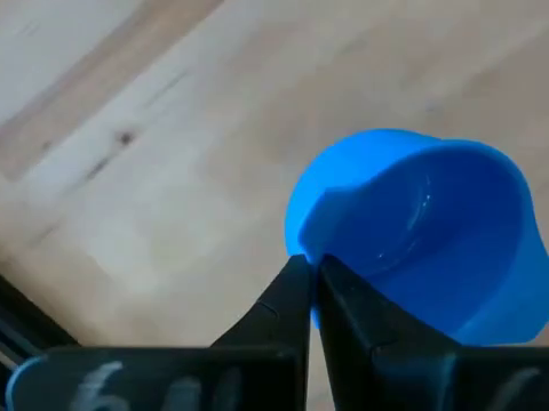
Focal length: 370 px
Question: Which one is more distant from the lens: the point at <378, 258> or the point at <112, 246>?
Answer: The point at <112, 246>.

Question: I'd like to know the distance between the blue cup at <428, 244> and the point at <180, 225>. Roughly is fine.
Answer: 12 centimetres.

Question: How far off is the point at <512, 59> from the point at <536, 117>? Roughly is fine.
Answer: 3 centimetres.

Question: For this image, determine the depth of the blue cup at <428, 244>. Roughly is fine.
Answer: 15 centimetres.

Question: Give the depth of the point at <180, 225> relative to the camera. Roughly is fine.
Answer: 19 centimetres.

Question: From where the camera stands, is the point at <536, 117> or the point at <470, 320> closer?
Answer: The point at <470, 320>.

Question: The point at <470, 320> is how far from the point at <187, 313>? Roughly is fine.
Answer: 15 centimetres.

